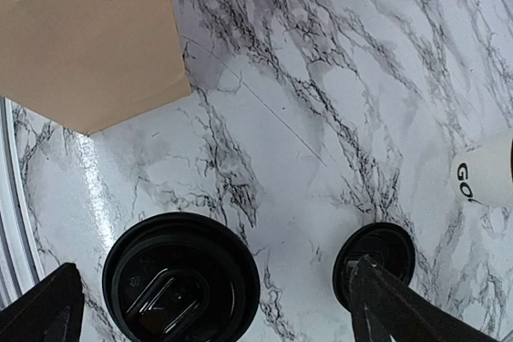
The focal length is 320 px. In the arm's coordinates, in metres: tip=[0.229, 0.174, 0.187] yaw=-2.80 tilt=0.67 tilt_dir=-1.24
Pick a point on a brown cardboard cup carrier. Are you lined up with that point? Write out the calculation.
Brown cardboard cup carrier: pixel (52, 11)
Going straight down, the gripper lands at: (215, 254)
Gap right in the image: about -0.069 m
Gap up in the image: about 0.104 m
Image right, in the arm's axes = (cos(yaw), sin(yaw)) = (cos(-2.80), sin(-2.80)) = (-0.942, -0.335)
Image up, in the arm's axes = (-sin(yaw), cos(yaw)) = (0.335, -0.942)
Move = gap right * image right + gap up * image up = -0.069 * (-0.942, -0.335) + 0.104 * (0.335, -0.942) = (0.100, -0.075) m
Target = tip + move = (0.229, 0.174) + (0.100, -0.075) = (0.329, 0.099) m
Length of the move = sqrt(0.100^2 + (-0.075)^2) = 0.125 m
Lined up (within 0.02 m)? 0.125 >= 0.02, so no
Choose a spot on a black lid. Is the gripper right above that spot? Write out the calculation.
Black lid: pixel (181, 282)
Going straight down, the gripper lands at: (215, 254)
Gap right in the image: about -0.017 m
Gap up in the image: about -0.014 m
Image right, in the arm's axes = (cos(yaw), sin(yaw)) = (cos(-2.80), sin(-2.80)) = (-0.942, -0.335)
Image up, in the arm's axes = (-sin(yaw), cos(yaw)) = (0.335, -0.942)
Move = gap right * image right + gap up * image up = -0.017 * (-0.942, -0.335) + (-0.014) * (0.335, -0.942) = (0.011, 0.019) m
Target = tip + move = (0.229, 0.174) + (0.011, 0.019) = (0.240, 0.193) m
Length of the move = sqrt(0.011^2 + 0.019^2) = 0.022 m
Lined up (within 0.02 m)? 0.022 >= 0.02, so no
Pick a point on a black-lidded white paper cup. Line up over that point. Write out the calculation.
Black-lidded white paper cup: pixel (481, 175)
Going straight down, the gripper lands at: (215, 254)
Gap right in the image: about 0.252 m
Gap up in the image: about 0.030 m
Image right, in the arm's axes = (cos(yaw), sin(yaw)) = (cos(-2.80), sin(-2.80)) = (-0.942, -0.335)
Image up, in the arm's axes = (-sin(yaw), cos(yaw)) = (0.335, -0.942)
Move = gap right * image right + gap up * image up = 0.252 * (-0.942, -0.335) + 0.030 * (0.335, -0.942) = (-0.227, -0.113) m
Target = tip + move = (0.229, 0.174) + (-0.227, -0.113) = (0.002, 0.061) m
Length of the move = sqrt((-0.227)^2 + (-0.113)^2) = 0.254 m
Lined up before the move (within 0.02 m)? 0.254 >= 0.02, so no
